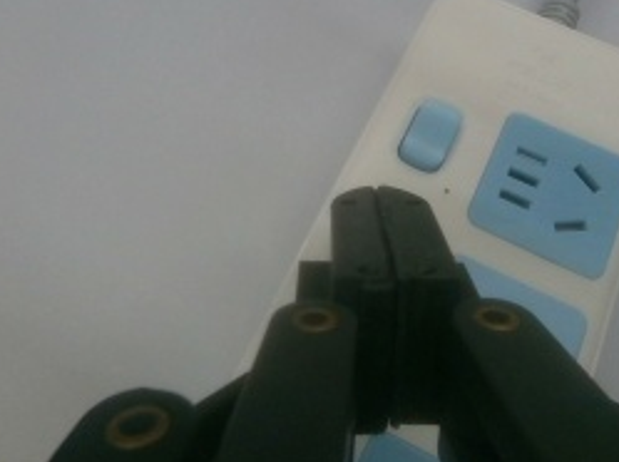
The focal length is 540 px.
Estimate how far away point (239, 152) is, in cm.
17.0
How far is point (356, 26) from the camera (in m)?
0.188
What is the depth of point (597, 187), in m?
0.135
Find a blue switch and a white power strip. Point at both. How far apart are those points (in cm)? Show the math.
Blue switch: pixel (428, 132), depth ≈ 13.9 cm
White power strip: pixel (535, 170), depth ≈ 13.7 cm
Gap in the image plane ≈ 2.8 cm
Depth gap = 13.9 - 13.7 = 0.2 cm
Straight-line distance = √(gap in the image plane² + depth gap²) = √(2.8² + 0.2²) = 2.8 cm
